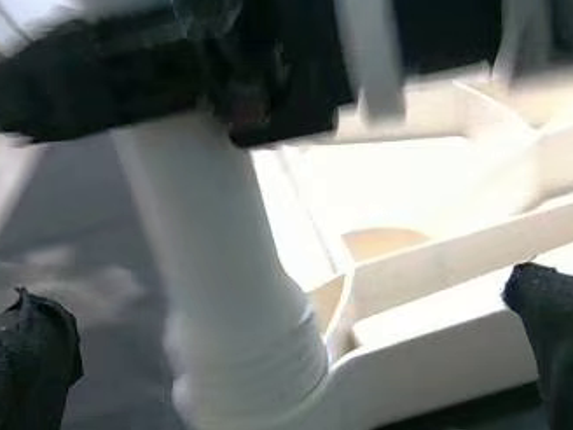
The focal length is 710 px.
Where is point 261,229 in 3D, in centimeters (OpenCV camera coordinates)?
(-0.8, 0.5, 21.6)

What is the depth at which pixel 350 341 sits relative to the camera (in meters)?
0.275

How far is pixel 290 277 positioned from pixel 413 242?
0.390 ft

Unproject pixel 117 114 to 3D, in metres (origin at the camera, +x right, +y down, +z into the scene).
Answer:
(-0.039, -0.023, 0.162)

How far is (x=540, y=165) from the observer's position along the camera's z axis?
337mm

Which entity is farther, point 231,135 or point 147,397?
point 147,397

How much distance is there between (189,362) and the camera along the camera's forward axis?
0.758ft

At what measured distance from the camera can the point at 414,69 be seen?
0.548ft

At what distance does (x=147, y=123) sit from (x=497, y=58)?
86mm

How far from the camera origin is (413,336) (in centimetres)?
24.7

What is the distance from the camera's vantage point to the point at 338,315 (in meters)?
0.275

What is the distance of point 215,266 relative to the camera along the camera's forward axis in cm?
21.0

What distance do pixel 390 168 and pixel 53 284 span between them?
0.219 meters

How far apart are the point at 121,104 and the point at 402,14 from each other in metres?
0.066

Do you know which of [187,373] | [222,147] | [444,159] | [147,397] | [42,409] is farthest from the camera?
[444,159]

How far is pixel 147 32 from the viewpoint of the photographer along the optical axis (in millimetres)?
154

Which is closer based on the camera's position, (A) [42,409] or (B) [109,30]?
(A) [42,409]

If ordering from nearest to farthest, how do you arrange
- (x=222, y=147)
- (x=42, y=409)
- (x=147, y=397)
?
(x=42, y=409) → (x=222, y=147) → (x=147, y=397)

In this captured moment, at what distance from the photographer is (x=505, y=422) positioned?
25.0 cm

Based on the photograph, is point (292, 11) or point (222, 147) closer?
point (292, 11)

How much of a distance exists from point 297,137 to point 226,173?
1.19 inches

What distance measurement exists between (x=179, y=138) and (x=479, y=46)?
3.01 inches

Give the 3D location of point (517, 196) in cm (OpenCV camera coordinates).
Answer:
(10.9, -0.9, 34.0)
